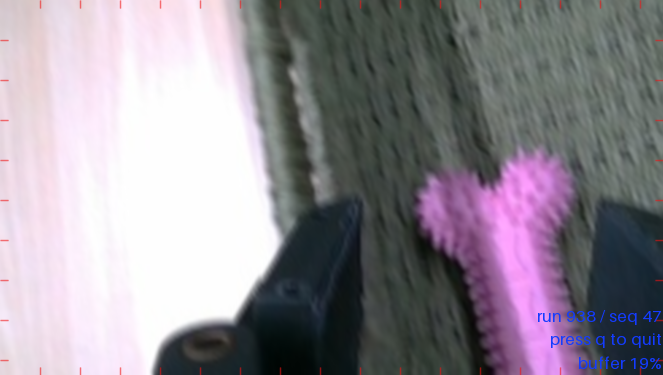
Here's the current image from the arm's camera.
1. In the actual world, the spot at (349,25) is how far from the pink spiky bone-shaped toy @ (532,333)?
Approx. 162 mm.
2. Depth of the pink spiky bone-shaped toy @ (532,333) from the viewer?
Approx. 186 mm.
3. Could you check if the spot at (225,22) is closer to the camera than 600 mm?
Yes.
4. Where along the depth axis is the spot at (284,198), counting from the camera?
Approx. 121 mm.
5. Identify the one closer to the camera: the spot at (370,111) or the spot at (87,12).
The spot at (370,111).
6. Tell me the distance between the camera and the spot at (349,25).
Approx. 274 mm.
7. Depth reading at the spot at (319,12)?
Approx. 281 mm.
